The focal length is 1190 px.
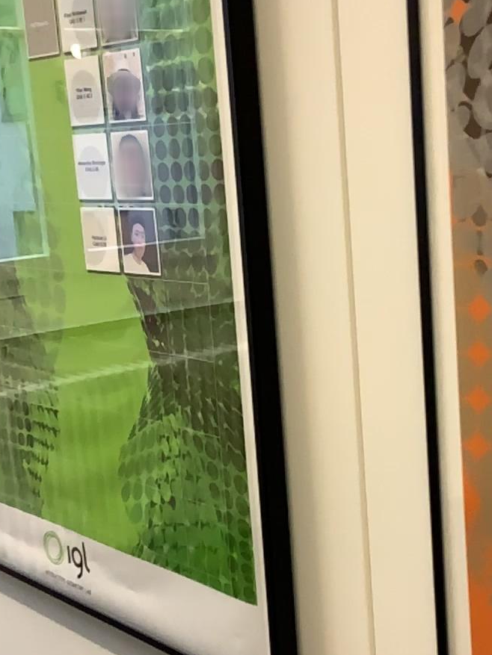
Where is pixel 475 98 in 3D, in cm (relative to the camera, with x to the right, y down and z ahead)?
(18, -18, 94)

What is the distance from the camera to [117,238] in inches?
54.6

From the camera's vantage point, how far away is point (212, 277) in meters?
1.26

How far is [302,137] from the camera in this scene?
114 centimetres

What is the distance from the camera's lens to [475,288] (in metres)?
0.97

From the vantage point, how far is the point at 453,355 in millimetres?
1012

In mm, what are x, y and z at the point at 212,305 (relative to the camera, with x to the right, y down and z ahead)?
(-35, -23, 1274)

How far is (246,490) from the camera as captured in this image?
1242 mm

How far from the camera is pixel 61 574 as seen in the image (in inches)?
64.8

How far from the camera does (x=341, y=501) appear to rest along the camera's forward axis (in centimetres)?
118

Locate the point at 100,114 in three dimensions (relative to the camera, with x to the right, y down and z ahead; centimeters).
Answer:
(-16, -24, 138)

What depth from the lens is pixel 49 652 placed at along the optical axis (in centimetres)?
178
